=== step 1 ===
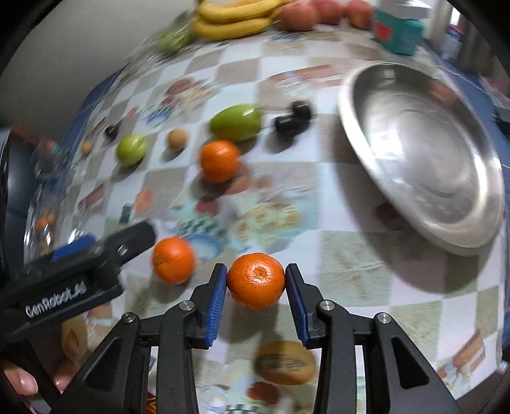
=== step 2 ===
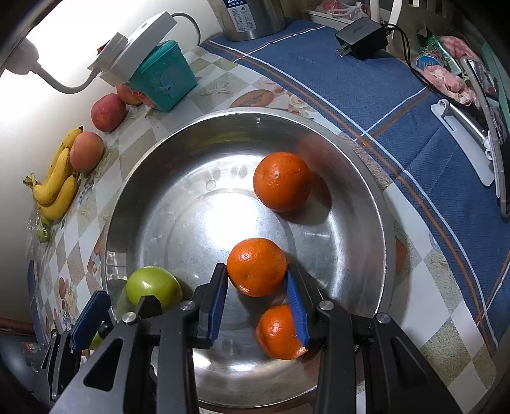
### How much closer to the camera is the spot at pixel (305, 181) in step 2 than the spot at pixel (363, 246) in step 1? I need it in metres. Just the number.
0.025

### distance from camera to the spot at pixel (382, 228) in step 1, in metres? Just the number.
0.138

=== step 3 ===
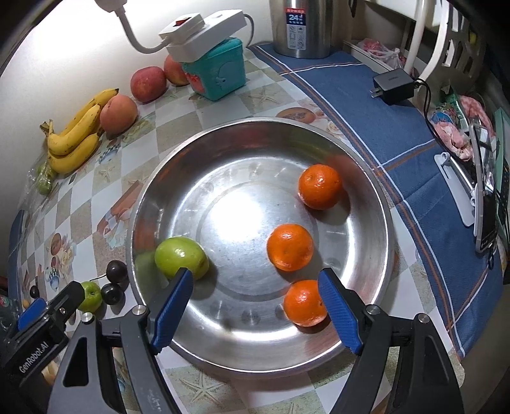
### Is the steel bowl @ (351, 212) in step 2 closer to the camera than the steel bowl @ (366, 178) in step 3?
yes

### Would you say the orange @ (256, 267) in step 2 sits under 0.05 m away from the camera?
no

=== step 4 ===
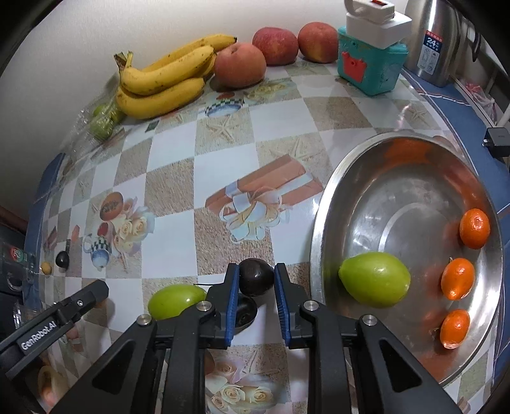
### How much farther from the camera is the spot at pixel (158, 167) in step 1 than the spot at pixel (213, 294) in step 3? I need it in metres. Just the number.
0.045

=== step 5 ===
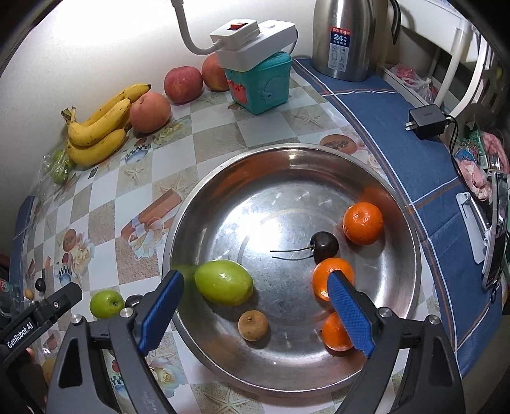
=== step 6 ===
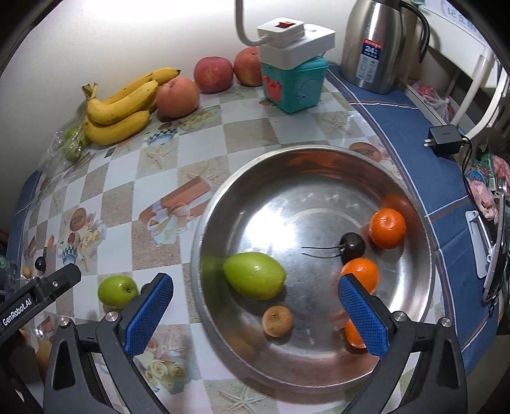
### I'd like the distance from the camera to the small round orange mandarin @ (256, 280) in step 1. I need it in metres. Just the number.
0.108

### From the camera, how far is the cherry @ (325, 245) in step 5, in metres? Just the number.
0.158

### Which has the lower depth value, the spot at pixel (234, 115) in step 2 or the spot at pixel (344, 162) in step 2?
spot at pixel (344, 162) in step 2

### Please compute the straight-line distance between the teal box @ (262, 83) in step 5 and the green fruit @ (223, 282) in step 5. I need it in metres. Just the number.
0.233

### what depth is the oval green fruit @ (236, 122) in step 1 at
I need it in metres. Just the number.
0.159

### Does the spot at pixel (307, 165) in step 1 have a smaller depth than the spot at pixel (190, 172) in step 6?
yes

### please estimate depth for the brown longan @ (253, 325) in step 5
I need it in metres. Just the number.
0.140

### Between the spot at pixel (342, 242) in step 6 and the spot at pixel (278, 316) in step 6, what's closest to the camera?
spot at pixel (278, 316) in step 6

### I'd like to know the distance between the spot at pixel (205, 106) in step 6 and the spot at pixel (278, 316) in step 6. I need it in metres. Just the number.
0.317

